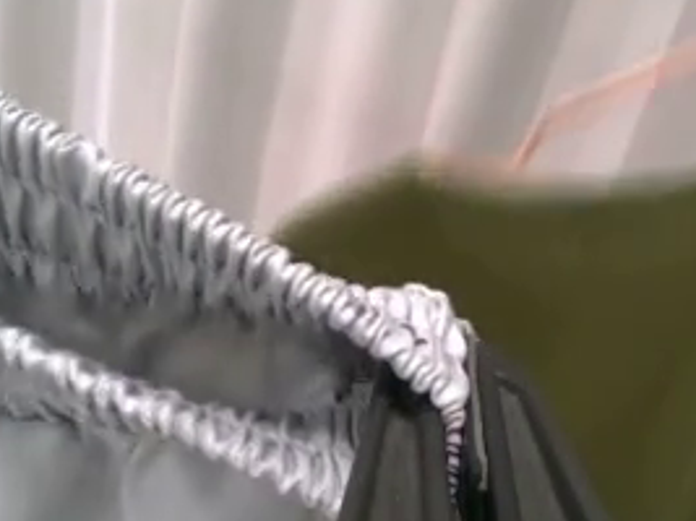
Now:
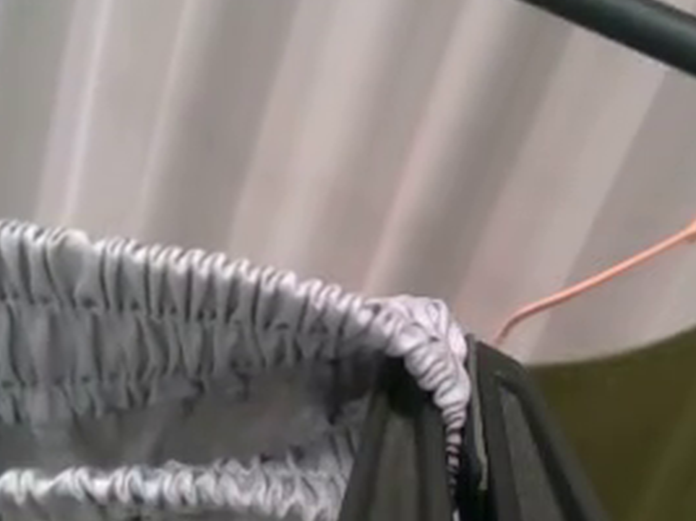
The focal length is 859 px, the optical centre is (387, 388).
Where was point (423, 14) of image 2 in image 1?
out of view
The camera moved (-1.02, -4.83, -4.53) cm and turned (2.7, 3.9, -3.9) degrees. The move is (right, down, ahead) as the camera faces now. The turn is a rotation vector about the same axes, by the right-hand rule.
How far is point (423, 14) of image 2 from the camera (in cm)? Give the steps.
Match in image 1: out of view, so can't triangulate
Depth by eye ≈ 114.5 cm
